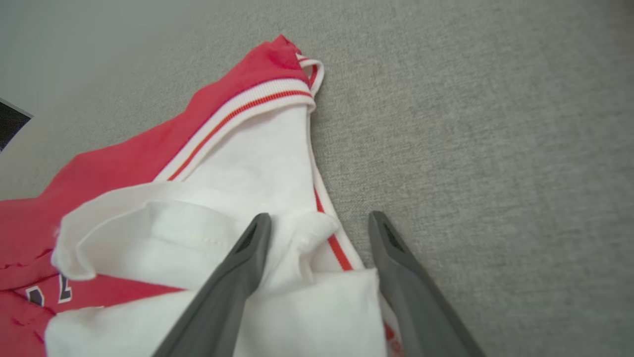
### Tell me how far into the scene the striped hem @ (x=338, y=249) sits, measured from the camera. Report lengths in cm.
9.3 cm

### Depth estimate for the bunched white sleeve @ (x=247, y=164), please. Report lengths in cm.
11.0 cm

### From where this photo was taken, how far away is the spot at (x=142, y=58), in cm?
25.3 cm

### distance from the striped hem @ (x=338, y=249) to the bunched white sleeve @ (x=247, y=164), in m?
0.055 m

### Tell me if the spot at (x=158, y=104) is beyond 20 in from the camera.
no

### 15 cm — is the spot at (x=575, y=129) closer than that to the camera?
yes

